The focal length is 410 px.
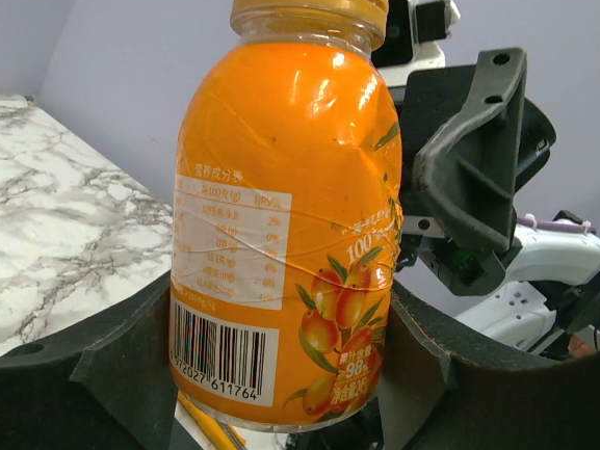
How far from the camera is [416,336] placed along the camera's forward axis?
0.280 feet

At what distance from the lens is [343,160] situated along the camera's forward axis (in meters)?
0.09

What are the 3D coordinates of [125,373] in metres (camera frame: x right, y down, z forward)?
(-0.037, 0.032, 0.086)

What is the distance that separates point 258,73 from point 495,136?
13.8 centimetres

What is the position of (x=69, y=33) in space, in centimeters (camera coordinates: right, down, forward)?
(-44.6, -37.0, 77.5)

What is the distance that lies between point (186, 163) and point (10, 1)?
0.78 meters

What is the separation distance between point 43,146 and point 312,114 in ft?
2.44

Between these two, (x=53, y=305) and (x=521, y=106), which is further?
(x=53, y=305)

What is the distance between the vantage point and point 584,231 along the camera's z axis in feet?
1.47

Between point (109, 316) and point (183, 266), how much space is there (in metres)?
0.02

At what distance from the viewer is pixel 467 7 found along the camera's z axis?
64.2 centimetres

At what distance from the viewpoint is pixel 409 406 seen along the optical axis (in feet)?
0.30

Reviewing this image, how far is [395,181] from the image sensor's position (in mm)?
106

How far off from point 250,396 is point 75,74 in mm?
888

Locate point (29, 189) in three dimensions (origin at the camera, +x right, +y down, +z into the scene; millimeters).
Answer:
(-385, -50, 572)

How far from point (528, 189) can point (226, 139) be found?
0.73m

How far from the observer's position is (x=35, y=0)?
26.79 inches

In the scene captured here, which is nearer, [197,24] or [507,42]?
[507,42]

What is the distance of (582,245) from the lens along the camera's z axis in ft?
1.37

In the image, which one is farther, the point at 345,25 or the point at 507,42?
the point at 507,42

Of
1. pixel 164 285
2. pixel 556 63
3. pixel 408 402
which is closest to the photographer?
pixel 408 402

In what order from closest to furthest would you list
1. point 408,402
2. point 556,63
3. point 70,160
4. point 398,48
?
1. point 408,402
2. point 398,48
3. point 556,63
4. point 70,160

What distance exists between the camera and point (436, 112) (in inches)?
8.55
